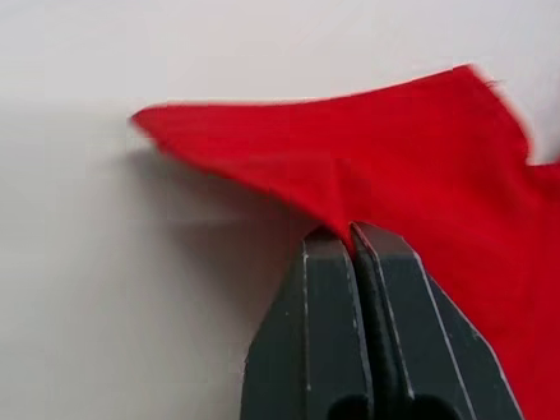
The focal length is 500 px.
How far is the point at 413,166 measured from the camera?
0.434 ft

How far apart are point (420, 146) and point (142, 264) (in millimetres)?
78

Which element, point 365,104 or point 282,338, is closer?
point 282,338

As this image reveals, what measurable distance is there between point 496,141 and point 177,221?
9.2cm

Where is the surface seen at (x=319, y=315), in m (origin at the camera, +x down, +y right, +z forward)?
(0.013, 0.005, 0.064)

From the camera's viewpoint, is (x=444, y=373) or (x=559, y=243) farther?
(x=559, y=243)

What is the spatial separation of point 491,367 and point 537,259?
78 mm

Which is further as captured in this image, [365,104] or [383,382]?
[365,104]

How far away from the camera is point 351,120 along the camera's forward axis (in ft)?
0.451

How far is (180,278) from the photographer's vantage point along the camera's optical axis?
0.369 feet

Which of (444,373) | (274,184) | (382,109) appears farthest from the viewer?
(382,109)

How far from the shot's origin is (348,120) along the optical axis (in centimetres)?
13.7

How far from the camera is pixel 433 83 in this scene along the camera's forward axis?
0.151m

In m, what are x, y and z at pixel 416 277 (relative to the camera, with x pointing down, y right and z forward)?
(0.009, 0.019, 0.068)

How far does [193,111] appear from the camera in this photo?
132 mm

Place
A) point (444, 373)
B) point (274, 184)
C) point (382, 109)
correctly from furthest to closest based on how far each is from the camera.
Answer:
point (382, 109) → point (274, 184) → point (444, 373)

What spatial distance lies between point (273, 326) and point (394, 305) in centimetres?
1.6

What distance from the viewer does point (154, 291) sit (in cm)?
11.0

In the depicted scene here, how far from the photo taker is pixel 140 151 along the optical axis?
0.132 m

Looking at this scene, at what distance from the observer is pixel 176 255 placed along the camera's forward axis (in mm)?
116

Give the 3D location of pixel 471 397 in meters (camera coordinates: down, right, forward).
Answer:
(0.021, 0.021, 0.056)
